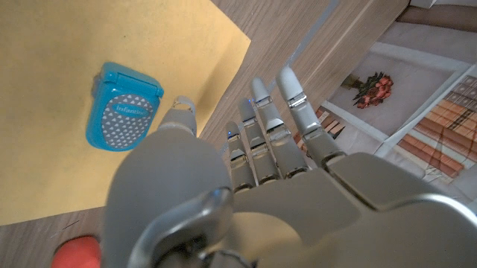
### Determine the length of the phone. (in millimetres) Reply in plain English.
close to 81 millimeters

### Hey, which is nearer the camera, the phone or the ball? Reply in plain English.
The phone is closest.

